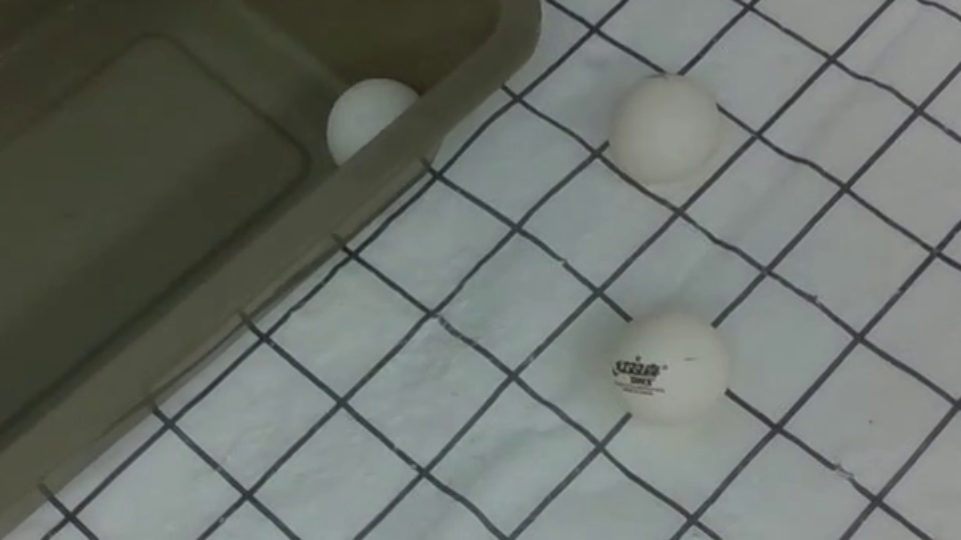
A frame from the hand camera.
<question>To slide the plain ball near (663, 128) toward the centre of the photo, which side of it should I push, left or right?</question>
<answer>right</answer>
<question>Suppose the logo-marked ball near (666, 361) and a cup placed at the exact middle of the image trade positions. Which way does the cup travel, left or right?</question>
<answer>right</answer>
